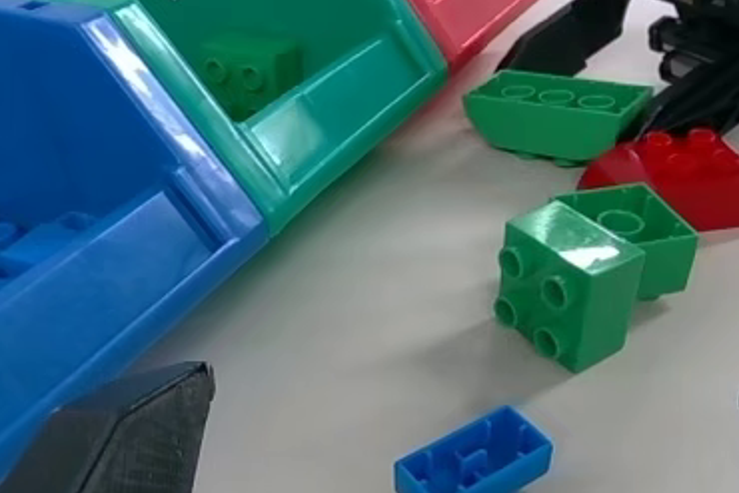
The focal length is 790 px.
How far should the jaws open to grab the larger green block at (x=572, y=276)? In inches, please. 1.4
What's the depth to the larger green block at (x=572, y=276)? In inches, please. 7.6
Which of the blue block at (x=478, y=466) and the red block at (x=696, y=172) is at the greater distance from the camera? red block
